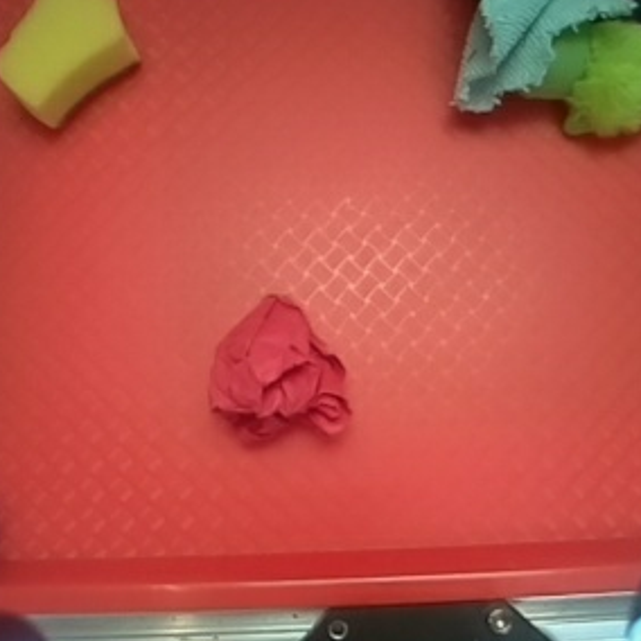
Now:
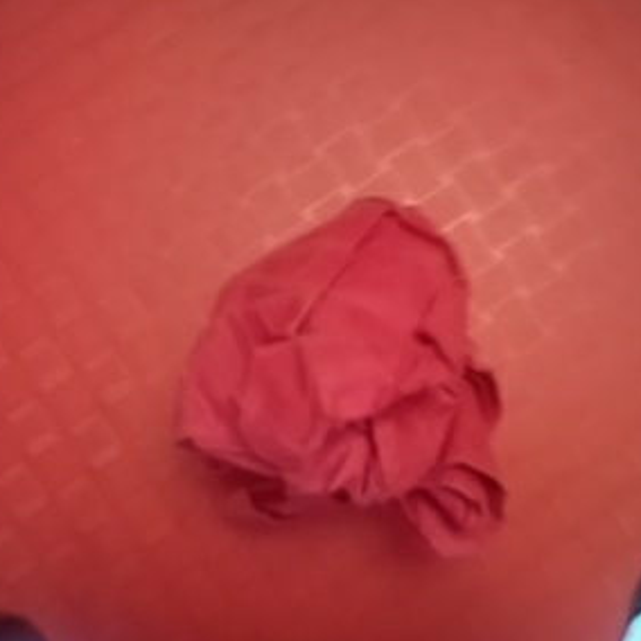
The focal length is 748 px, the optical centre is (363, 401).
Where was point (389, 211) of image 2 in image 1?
[276, 299]
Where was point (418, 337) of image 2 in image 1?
[290, 347]
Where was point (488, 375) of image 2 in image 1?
[334, 356]
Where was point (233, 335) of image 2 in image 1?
[224, 363]
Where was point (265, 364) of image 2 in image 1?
[237, 371]
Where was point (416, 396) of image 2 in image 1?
[294, 369]
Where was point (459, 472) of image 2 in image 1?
[326, 396]
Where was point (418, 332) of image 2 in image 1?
[290, 346]
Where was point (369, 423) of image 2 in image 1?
[278, 382]
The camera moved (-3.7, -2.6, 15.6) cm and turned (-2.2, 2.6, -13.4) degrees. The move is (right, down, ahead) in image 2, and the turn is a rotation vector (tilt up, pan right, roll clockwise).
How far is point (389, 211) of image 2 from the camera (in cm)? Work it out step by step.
Match in image 1: (276, 299)
Lens distortion: small
Corrected for the turn = (276, 299) rotated by (2.2, -2.6, 13.4) degrees = (271, 248)
Shift in x = 271 - 389 = -118 px
Pixels from centre = 271 - 363 = -92 px
Depth = (focal length * move right - pixels from centre * move ahead) / shift = (748 * (-3.7) - (-92) * 15.6) / (-118) = (-2767.6 - (-1435.2)) / (-118) = -1332.4 / (-118) = 11.3 cm
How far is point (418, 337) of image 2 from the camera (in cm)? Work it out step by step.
Match in image 1: (290, 347)
Lens distortion: small
Corrected for the turn = (290, 347) rotated by (2.2, -2.6, 13.4) degrees = (274, 298)
Shift in x = 274 - 418 = -144 px
Pixels from centre = 274 - 363 = -89 px
Depth = (focal length * move right - pixels from centre * move ahead) / shift = (748 * (-3.7) - (-89) * 15.6) / (-144) = (-2767.6 - (-1388.4)) / (-144) = -1379.2 / (-144) = 9.6 cm
